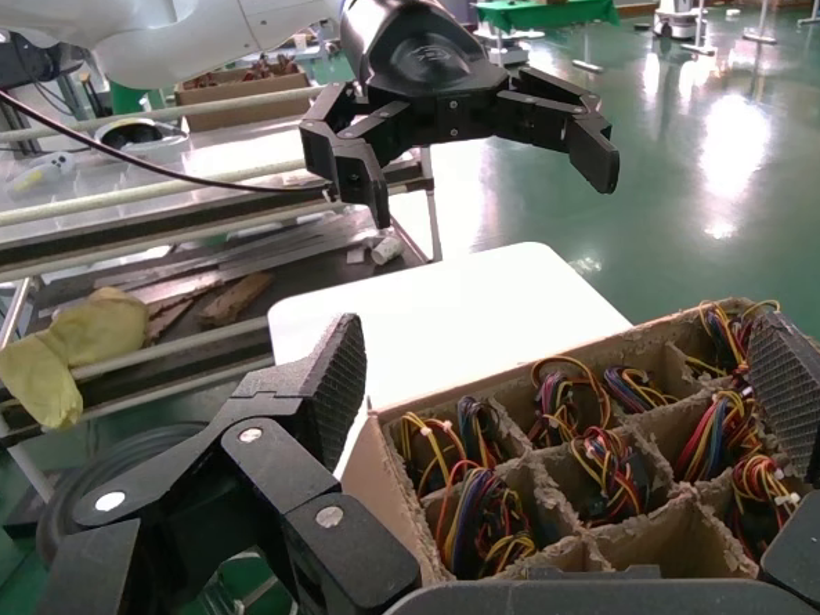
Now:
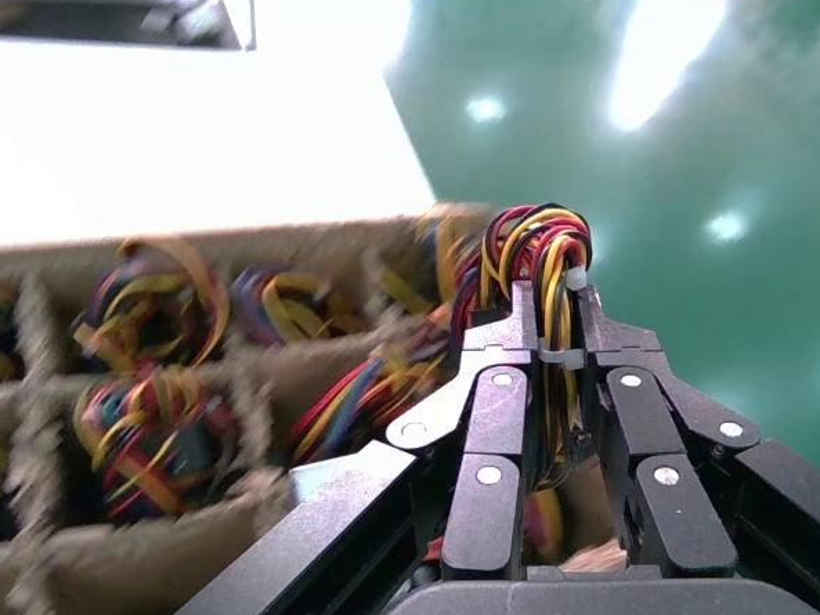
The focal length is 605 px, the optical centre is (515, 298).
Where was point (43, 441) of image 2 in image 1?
[551, 482]
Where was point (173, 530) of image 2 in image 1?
[651, 518]
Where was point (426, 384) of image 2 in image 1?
[758, 410]
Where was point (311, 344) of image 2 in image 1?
[667, 405]
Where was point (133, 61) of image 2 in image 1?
[387, 283]
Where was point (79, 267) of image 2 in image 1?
[512, 386]
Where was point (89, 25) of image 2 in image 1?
[312, 274]
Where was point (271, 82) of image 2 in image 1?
[481, 271]
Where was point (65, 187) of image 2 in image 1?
[384, 377]
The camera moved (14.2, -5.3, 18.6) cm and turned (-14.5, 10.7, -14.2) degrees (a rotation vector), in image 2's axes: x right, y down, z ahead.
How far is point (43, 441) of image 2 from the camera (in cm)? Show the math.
In image 1: (551, 482)
Lens distortion: small
Corrected for the turn = (551, 482) rotated by (14.5, -10.7, 14.2) degrees = (413, 315)
Shift in x = 413 - 43 = 370 px
Pixels from centre = 413 - 515 = -102 px
Depth = (focal length * move right - pixels from centre * move ahead) / shift = (605 * 14.2 - (-102) * 18.6) / 370 = (8591 - (-1897.2)) / 370 = 10488.2 / 370 = 28.3 cm
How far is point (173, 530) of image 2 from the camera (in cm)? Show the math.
In image 1: (651, 518)
Lens distortion: small
Corrected for the turn = (651, 518) rotated by (14.5, -10.7, 14.2) degrees = (497, 366)
Shift in x = 497 - 173 = 324 px
Pixels from centre = 497 - 515 = -18 px
Depth = (focal length * move right - pixels from centre * move ahead) / shift = (605 * 14.2 - (-18) * 18.6) / 324 = (8591 - (-334.8)) / 324 = 8925.8 / 324 = 27.5 cm
